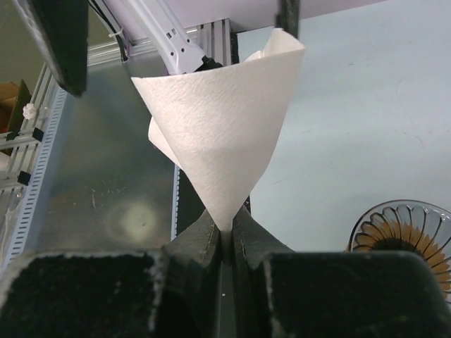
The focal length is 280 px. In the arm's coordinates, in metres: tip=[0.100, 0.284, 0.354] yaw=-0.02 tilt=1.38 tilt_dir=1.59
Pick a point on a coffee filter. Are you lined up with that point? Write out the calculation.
Coffee filter: at (225, 127)
Spot straight below the gripper: (273, 277)
Gap right in the image: about 0.018 m (measured in the arm's xy plane; from this camera angle, the point appears left of the landing spot)
Gap up in the image: about -0.013 m (measured in the arm's xy plane; from this camera angle, the point appears above the landing spot)
Image right, in the arm's axes = (cos(yaw), sin(yaw)) = (cos(-0.02), sin(-0.02)) = (1.000, -0.020)
Image up, in the arm's axes = (-sin(yaw), cos(yaw)) = (0.020, 1.000)
Move = gap right * image right + gap up * image up = 0.018 * (1.000, -0.020) + (-0.013) * (0.020, 1.000) = (0.018, -0.013) m
Target = tip + move = (0.100, 0.284) + (0.018, -0.013) = (0.118, 0.271) m
Length of the move = sqrt(0.018^2 + (-0.013)^2) = 0.022 m
Lined up (within 0.02 m)? 0.022 >= 0.02, so no
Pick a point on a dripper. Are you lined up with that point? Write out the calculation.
Dripper: at (398, 229)
Spot straight below the gripper: (273, 277)
Gap right in the image: about 0.141 m
Gap up in the image: about 0.022 m
Image right, in the arm's axes = (cos(yaw), sin(yaw)) = (cos(-0.02), sin(-0.02)) = (1.000, -0.020)
Image up, in the arm's axes = (-sin(yaw), cos(yaw)) = (0.020, 1.000)
Move = gap right * image right + gap up * image up = 0.141 * (1.000, -0.020) + 0.022 * (0.020, 1.000) = (0.141, 0.019) m
Target = tip + move = (0.100, 0.284) + (0.141, 0.019) = (0.241, 0.303) m
Length of the move = sqrt(0.141^2 + 0.019^2) = 0.142 m
Lined up (within 0.02 m)? 0.142 >= 0.02, so no
